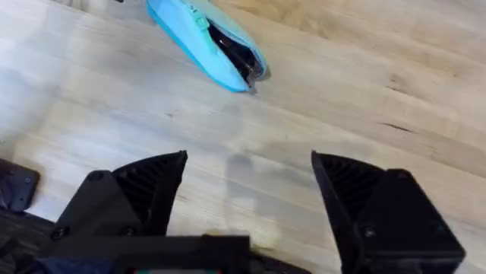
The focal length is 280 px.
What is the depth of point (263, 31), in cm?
48.0
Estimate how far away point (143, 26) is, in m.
0.484
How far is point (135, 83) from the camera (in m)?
0.482
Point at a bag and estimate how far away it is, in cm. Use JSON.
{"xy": [202, 38], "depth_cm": 38.8}
